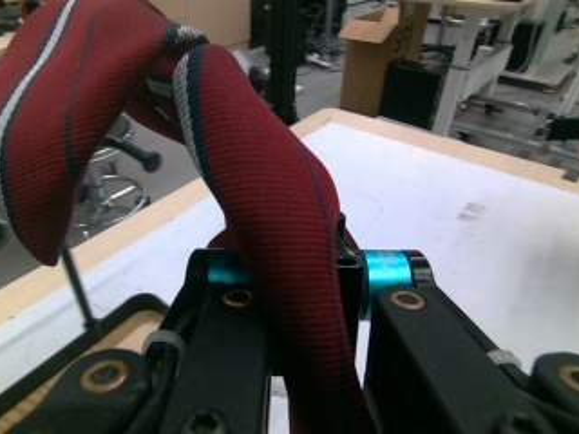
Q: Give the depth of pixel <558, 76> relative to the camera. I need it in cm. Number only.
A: 295.7
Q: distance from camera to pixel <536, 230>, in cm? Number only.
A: 50.6
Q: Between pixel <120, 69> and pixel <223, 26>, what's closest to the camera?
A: pixel <120, 69>
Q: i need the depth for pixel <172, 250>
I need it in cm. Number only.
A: 43.8
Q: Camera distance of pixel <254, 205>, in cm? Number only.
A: 7.2
